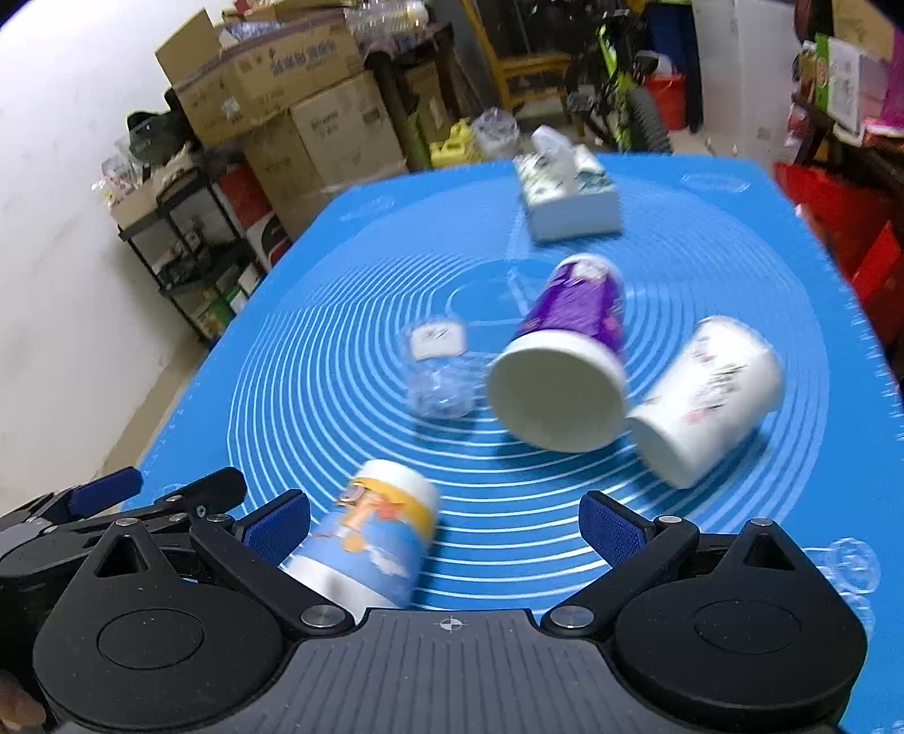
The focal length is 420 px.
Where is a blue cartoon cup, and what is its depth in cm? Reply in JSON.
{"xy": [372, 537], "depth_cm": 18.4}
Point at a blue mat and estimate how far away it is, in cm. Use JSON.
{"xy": [338, 362], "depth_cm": 36.0}
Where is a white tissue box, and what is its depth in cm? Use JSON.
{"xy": [568, 192], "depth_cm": 34.6}
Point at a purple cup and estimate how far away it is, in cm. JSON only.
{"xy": [570, 345], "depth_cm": 19.5}
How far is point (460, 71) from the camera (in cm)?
153.8
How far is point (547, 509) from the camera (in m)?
0.226
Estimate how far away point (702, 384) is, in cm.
18.2
